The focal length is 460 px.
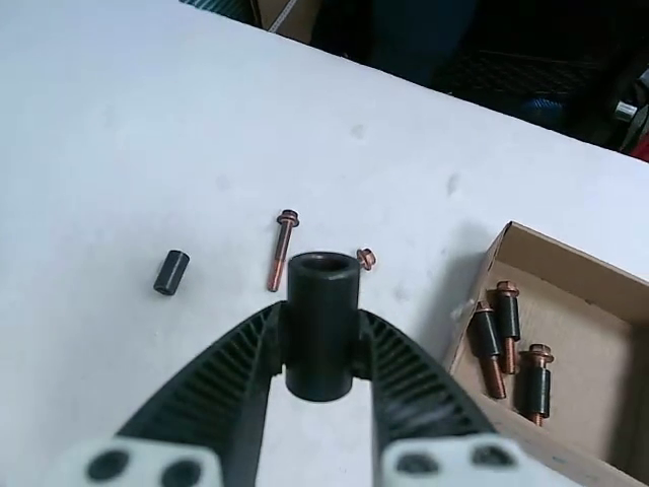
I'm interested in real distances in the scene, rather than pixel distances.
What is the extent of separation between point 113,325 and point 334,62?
36.3cm

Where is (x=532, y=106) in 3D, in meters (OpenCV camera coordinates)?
(0.321, -0.222, 0.742)

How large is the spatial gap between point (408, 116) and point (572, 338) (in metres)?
0.269

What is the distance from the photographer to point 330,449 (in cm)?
32.3

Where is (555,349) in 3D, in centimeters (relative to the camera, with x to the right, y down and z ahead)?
(17.8, 8.5, 37.0)

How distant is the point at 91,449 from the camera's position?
76mm

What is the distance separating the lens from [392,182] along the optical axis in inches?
17.55

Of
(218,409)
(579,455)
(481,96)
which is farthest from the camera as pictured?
(481,96)

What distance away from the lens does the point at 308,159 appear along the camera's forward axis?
0.455m

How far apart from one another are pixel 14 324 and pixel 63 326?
0.037 meters

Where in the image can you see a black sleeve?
(321, 276)

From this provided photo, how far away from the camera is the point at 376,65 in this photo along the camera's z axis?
54.9 cm

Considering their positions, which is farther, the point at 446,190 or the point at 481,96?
the point at 481,96

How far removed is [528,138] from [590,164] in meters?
0.066

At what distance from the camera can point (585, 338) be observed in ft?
1.236

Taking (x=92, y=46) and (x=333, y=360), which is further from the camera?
(x=92, y=46)

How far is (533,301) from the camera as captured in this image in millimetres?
390

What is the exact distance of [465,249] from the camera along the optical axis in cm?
41.3
